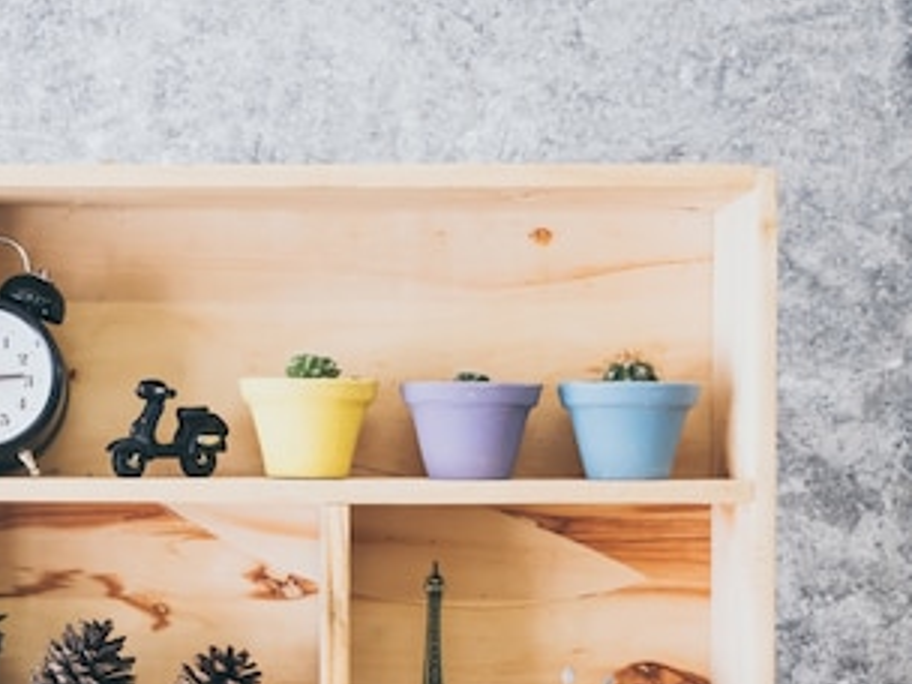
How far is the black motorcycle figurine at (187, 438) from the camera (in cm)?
157.1
